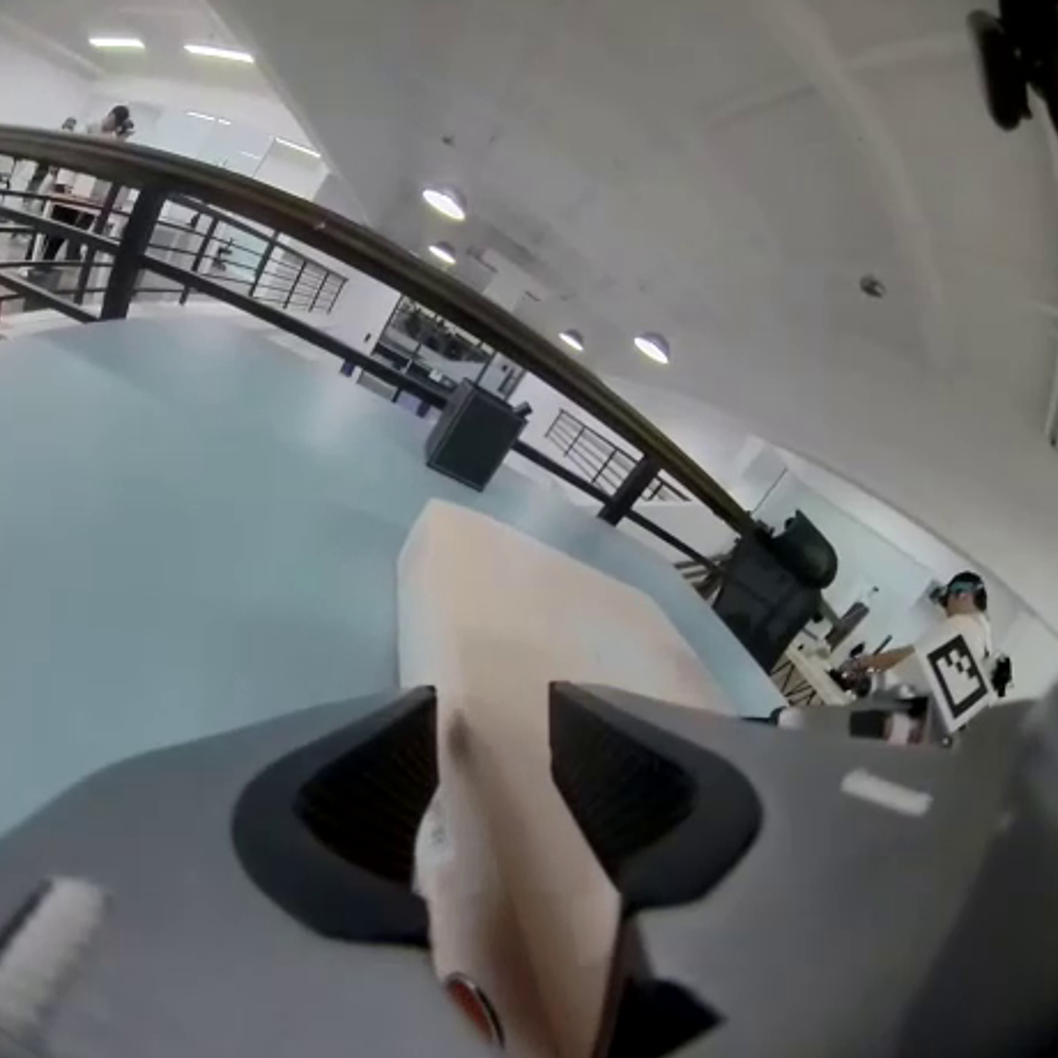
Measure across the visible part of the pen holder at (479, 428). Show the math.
True size ≈ 9.6 cm
Edges: (439, 418), (507, 452)
Size in pixels = √((507 - 439)² + (452 - 418)²) = 76 px
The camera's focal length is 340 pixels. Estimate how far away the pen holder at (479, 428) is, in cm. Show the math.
Distance = focal length × true size / size in pixels = 340 × 9.6 / 76 = 42.9 cm
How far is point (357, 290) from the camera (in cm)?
532.8
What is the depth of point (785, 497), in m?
4.365
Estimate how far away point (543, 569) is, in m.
0.235
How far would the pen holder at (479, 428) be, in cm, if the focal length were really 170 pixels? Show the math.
Distance = focal length × true size / size in pixels = 170 × 9.6 / 76 = 21.5 cm
